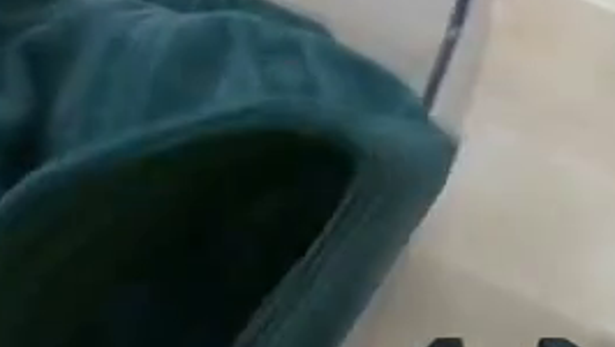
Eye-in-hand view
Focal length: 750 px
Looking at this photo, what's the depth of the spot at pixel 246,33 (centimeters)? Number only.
21.2
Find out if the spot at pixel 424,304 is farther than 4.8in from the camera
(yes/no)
Yes
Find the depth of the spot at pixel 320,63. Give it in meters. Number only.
0.210
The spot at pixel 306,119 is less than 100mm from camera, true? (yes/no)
No
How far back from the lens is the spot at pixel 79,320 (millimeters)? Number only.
212
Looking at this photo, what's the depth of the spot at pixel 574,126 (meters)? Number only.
0.214
